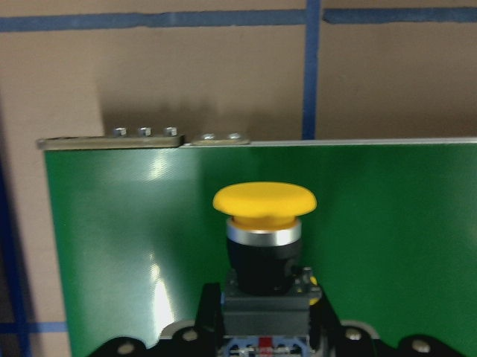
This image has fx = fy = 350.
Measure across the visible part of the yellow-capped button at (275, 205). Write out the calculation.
Physical span ≈ 4.5 cm
Endpoints: (213, 205), (316, 205)
Span in pixels = 316 − 213 = 103 px
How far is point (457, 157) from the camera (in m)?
0.196
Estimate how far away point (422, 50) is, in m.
0.248
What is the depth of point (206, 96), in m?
0.254
